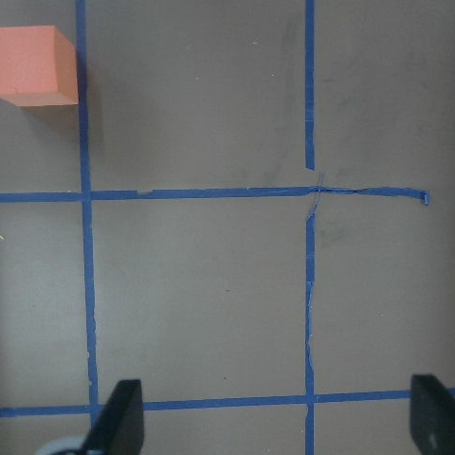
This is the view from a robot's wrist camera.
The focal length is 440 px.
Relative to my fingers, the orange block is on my left.
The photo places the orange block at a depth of 40.3 cm.
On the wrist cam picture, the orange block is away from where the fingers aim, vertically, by 18.7 cm up.
